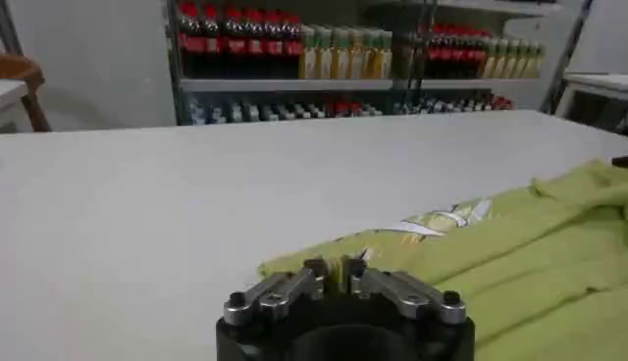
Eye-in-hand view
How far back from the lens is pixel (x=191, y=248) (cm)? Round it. Somewhere near 27 centimetres.
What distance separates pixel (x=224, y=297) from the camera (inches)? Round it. About 9 inches from the camera.
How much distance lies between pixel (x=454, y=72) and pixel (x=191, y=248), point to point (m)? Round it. ~1.67 metres
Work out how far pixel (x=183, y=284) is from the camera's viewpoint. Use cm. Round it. It's roughly 23 centimetres from the lens.
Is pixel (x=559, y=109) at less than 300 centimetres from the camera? yes
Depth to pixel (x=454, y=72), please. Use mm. 1607 millimetres or so.
